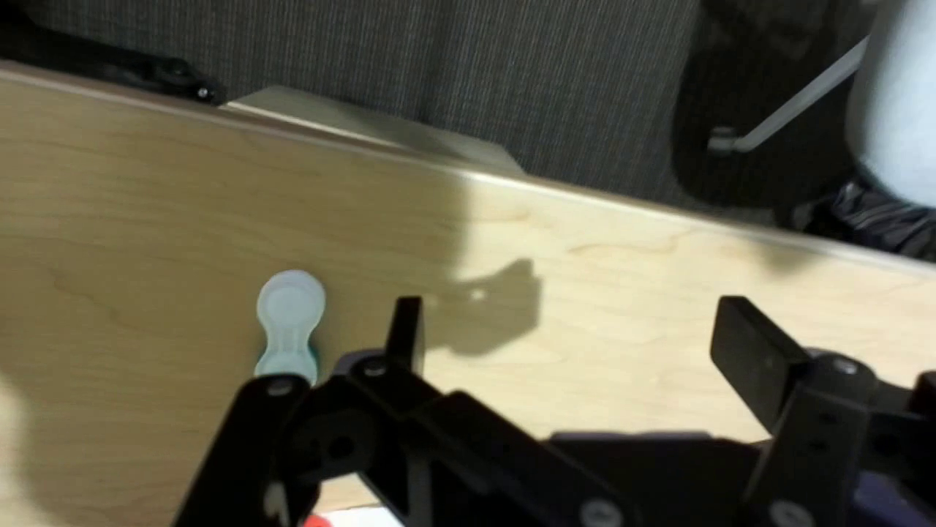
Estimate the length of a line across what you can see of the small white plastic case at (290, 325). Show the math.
Real span ~ 2.6 cm
Opposite edges: (261, 322), (314, 328)
Span in the image = sqrt((314 - 261)**2 + (328 - 322)**2) = 53 px
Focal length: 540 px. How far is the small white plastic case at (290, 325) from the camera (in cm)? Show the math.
Depth = focal length * real span / span in the image = 540 * 2.6 / 53 = 26.5 cm
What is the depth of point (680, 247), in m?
0.284
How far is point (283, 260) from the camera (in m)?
0.258
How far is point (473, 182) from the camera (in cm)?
25.6
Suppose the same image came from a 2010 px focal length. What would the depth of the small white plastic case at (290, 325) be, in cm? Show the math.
Depth = focal length * real span / span in the image = 2010 * 2.6 / 53 = 98.6 cm
